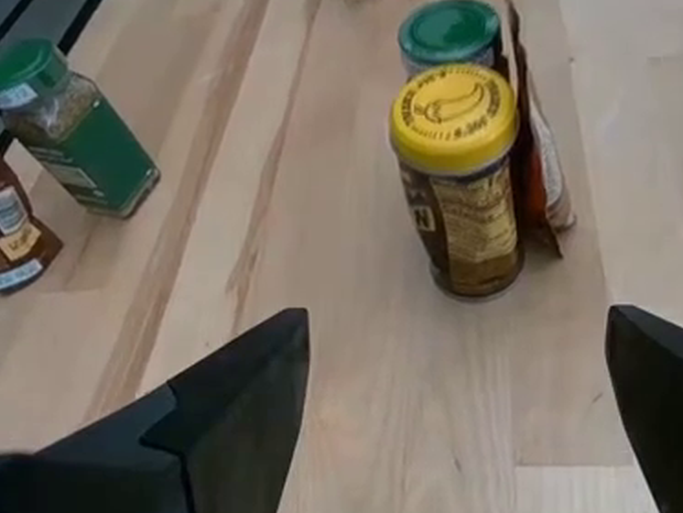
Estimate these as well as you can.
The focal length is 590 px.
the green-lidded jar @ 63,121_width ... 50 mm
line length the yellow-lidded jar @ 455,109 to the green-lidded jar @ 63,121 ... 229 mm
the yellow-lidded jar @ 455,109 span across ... 42 mm
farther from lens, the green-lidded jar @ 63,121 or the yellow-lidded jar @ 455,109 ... the green-lidded jar
